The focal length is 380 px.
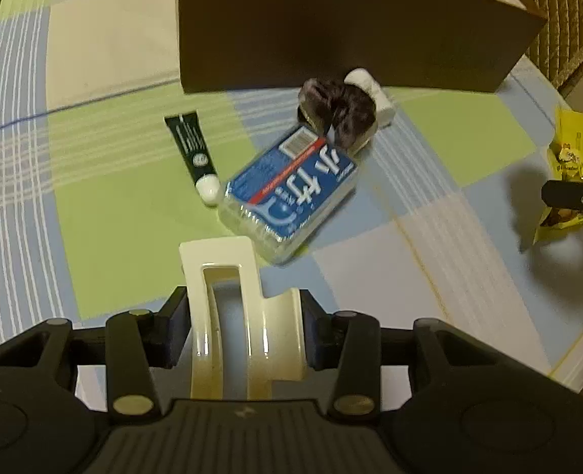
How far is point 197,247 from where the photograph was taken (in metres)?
0.146

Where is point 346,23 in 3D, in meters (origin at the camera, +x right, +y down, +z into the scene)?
(0.045, -0.154, 0.244)

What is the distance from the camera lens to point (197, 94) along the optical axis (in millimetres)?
279

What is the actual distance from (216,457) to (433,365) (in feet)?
0.168

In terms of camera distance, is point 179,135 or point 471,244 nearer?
point 179,135

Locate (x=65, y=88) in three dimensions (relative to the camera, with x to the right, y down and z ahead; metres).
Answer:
(-0.184, -0.121, 0.253)

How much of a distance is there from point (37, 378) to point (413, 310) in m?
0.223

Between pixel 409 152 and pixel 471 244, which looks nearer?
pixel 471 244

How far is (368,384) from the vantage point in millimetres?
71

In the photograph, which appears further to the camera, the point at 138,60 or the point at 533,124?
the point at 533,124

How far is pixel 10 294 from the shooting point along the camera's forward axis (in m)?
0.185

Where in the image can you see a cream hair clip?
(226, 287)

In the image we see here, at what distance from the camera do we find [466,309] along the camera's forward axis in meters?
0.246

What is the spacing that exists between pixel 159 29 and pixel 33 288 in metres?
0.256

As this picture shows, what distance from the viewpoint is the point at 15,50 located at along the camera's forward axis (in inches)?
10.12

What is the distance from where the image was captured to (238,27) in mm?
228

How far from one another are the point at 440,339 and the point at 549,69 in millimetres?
942

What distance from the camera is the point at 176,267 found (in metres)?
0.219
